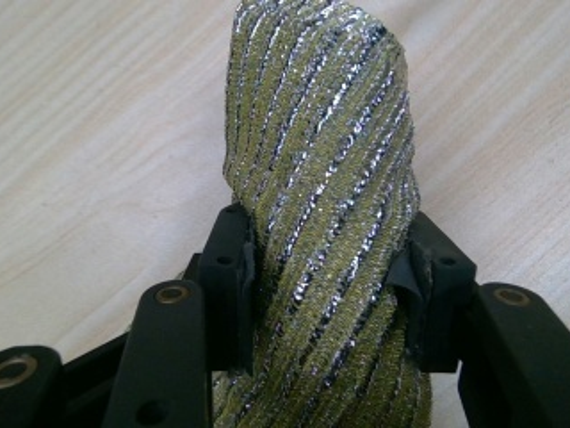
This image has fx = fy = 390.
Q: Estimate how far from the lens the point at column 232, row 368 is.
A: 3.2 inches.
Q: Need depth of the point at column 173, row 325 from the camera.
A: 2.5 inches.
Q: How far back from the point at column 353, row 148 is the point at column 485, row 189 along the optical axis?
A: 1.7 inches.
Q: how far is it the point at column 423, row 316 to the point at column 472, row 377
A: 0.5 inches.
